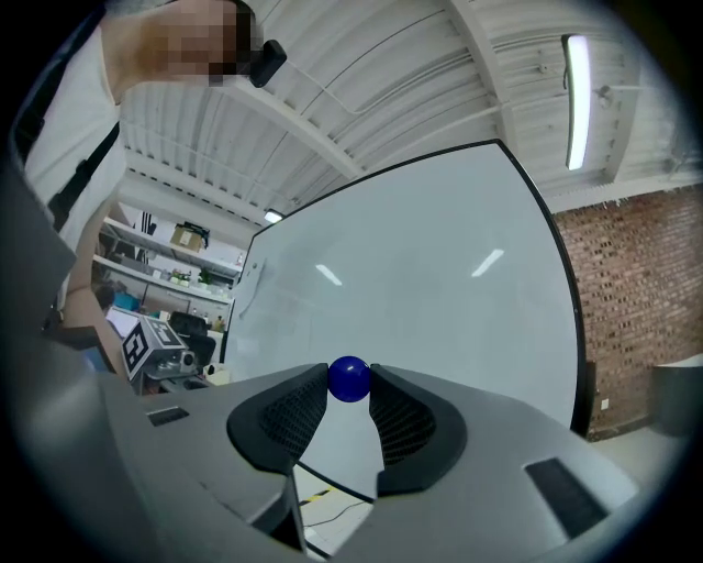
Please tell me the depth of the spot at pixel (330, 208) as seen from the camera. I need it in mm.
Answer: About 588 millimetres from the camera.
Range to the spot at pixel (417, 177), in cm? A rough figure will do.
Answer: Its depth is about 43 centimetres.
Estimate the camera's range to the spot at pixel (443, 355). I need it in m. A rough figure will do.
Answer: It's 0.27 metres away.
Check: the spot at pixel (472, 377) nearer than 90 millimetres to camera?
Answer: No.
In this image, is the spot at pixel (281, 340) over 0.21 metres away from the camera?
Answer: Yes.
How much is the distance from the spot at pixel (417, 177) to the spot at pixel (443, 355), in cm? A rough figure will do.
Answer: Best guess: 47 centimetres.
